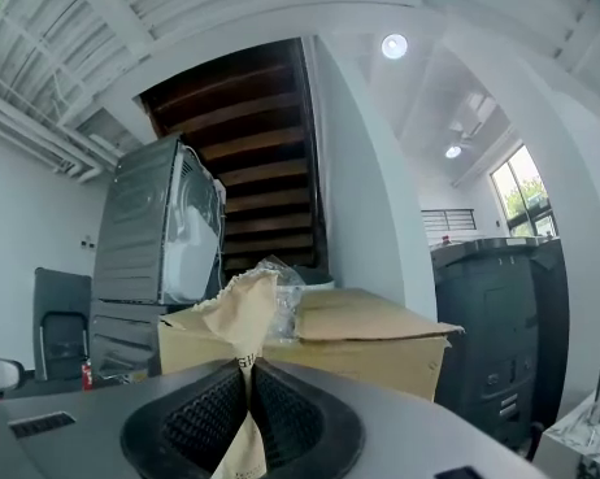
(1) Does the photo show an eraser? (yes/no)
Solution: No
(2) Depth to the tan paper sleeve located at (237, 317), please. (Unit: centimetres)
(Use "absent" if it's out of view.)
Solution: The tan paper sleeve located at (237, 317) sits about 8.7 cm away.
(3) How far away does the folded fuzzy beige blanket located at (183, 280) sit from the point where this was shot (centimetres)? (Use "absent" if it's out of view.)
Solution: absent
